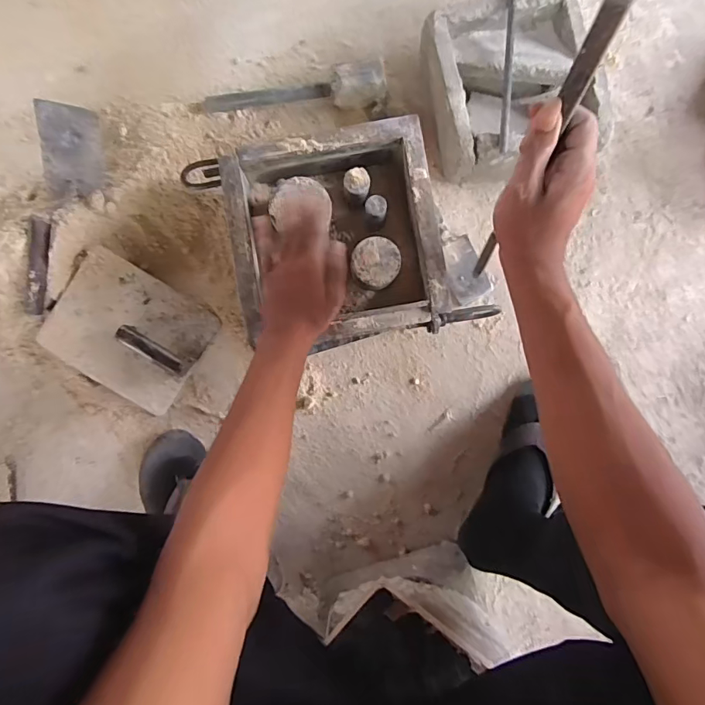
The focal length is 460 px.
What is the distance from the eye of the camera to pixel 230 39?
27.27 inches

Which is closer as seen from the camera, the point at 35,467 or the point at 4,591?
the point at 4,591

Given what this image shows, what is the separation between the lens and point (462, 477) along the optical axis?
667mm

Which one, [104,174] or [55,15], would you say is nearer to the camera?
[104,174]

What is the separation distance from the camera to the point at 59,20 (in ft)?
2.376

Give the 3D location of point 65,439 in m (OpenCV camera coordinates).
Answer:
(-0.425, 0.128, 0.665)

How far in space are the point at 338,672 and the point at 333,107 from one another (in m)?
0.710

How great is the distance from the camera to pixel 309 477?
666 mm

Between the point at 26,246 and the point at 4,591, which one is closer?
the point at 4,591

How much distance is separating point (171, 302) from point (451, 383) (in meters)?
0.425

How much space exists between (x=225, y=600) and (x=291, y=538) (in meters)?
0.401

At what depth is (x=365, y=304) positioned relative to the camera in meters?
0.592

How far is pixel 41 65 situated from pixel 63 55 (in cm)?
4.0

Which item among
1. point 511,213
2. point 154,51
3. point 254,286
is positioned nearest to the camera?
point 511,213

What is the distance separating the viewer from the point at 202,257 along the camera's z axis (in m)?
0.669

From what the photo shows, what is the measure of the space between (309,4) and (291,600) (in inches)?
34.65

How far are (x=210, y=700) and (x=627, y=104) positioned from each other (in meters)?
0.845

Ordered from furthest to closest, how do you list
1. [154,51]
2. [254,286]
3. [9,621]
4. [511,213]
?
[154,51]
[254,286]
[511,213]
[9,621]

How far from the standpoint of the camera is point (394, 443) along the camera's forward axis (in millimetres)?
667

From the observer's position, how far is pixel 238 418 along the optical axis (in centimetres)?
39.6

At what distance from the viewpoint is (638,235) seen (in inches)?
26.50

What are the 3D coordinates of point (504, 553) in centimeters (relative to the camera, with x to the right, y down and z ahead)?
(17.6, 23.4, 54.6)

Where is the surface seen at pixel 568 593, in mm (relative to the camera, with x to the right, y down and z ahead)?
(213, 239, 468)
